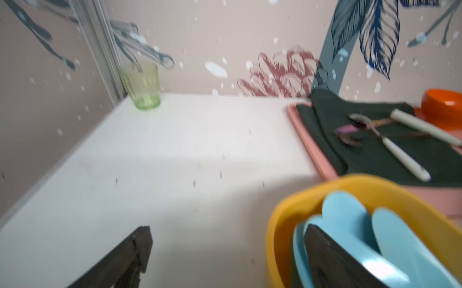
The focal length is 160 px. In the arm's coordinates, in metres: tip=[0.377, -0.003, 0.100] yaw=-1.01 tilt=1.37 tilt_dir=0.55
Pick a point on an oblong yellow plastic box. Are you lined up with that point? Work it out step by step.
Oblong yellow plastic box: pixel (376, 191)
Spot straight below the gripper: (223, 277)
Error right in the image ≈ 0.161 m
Error up in the image ≈ 0.061 m
Image right, in the arm's axes = (cos(yaw), sin(yaw)) = (cos(-1.01), sin(-1.01)) = (0.532, -0.847)
Image up, in the arm's axes = (-sin(yaw), cos(yaw)) = (0.847, 0.532)
Move = error right · image right + error up · image up = 0.161 · (0.532, -0.847) + 0.061 · (0.847, 0.532) = (0.137, -0.104) m
Goal = tip + move = (0.377, -0.003) + (0.137, -0.104) = (0.514, -0.107) m
Distance to move = √(0.137² + (-0.104)²) = 0.172 m
Lined up (within 0.02 m)? 0.172 ≥ 0.02, so no
